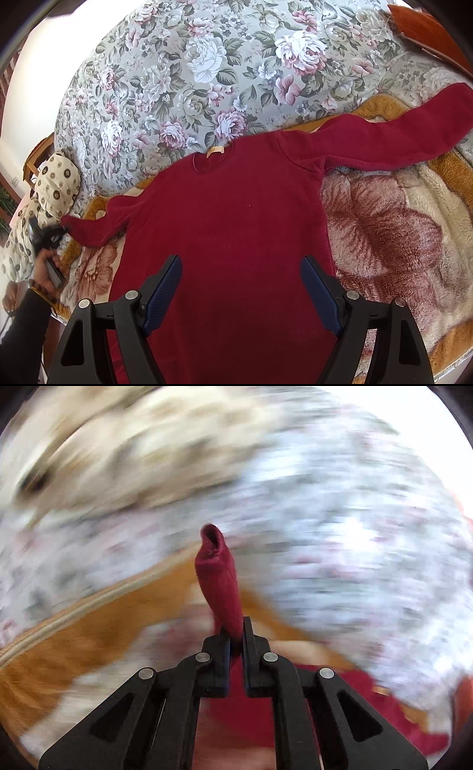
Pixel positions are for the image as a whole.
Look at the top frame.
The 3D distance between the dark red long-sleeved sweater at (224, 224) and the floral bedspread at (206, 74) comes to 35.6 centimeters.
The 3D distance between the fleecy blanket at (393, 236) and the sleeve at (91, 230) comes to 67.2 centimeters.
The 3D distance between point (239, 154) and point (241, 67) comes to 21.0 centimeters.
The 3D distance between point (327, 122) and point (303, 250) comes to 23.0 centimeters.
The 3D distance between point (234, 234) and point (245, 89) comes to 31.6 centimeters.
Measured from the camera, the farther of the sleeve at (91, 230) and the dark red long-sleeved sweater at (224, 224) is the sleeve.
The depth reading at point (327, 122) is 26.1 centimeters.
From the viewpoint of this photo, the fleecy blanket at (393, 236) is 13.0 centimeters away.
